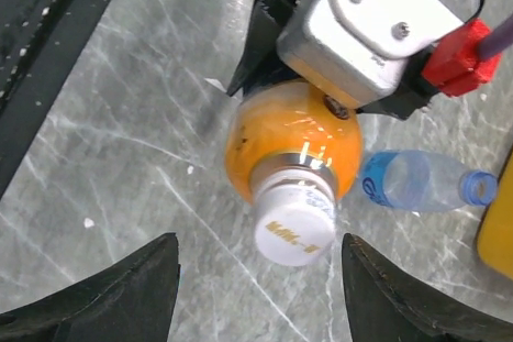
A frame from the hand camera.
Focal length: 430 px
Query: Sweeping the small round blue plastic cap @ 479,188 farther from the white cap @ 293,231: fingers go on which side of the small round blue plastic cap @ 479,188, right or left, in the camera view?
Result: left
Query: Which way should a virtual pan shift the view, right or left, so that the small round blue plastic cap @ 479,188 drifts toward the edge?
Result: left
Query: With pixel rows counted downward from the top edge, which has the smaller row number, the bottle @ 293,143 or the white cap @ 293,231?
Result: the bottle
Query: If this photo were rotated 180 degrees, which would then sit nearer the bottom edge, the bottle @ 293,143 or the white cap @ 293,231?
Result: the bottle
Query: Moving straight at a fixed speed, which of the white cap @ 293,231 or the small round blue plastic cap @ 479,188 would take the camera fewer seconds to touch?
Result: the white cap
